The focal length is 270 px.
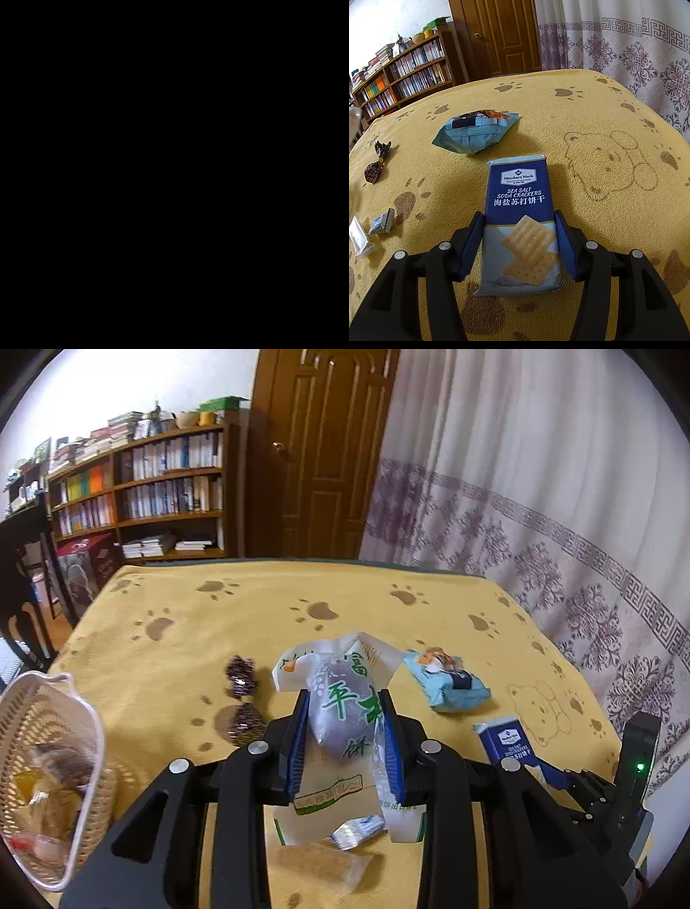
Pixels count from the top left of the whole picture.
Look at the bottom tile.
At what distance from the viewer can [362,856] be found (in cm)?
14.4

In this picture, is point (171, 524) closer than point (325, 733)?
No

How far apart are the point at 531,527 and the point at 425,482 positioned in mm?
663

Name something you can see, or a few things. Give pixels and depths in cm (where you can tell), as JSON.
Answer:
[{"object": "clear-wrapped brown biscuit", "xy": [320, 862]}, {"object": "white pastry packet", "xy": [342, 707], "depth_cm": 10.3}, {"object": "small silver-blue sweet", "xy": [358, 830], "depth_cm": 14.9}, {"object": "woven basket", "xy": [92, 737]}, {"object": "light blue snack bag", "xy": [447, 679], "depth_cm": 23.1}, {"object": "yellow paw-print tablecloth", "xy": [180, 615], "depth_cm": 30.5}]

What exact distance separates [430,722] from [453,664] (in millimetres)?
75

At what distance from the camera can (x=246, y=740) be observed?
0.631 feet

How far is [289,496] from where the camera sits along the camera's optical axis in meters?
1.480

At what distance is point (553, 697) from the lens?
28.7 cm

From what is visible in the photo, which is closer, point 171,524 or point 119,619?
point 119,619

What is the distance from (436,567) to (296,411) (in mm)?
1208

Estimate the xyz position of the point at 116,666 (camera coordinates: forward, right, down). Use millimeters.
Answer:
(221, -260, 40)

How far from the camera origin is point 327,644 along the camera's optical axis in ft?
0.433

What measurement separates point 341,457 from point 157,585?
4.732 feet

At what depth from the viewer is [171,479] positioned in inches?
44.42

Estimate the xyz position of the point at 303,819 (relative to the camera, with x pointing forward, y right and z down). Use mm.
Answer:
(93, -17, 81)

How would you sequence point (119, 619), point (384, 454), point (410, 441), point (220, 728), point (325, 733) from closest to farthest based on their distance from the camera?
point (325, 733)
point (220, 728)
point (119, 619)
point (410, 441)
point (384, 454)

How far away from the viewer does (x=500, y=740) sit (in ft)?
0.709

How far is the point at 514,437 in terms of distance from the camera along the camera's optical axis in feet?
1.591
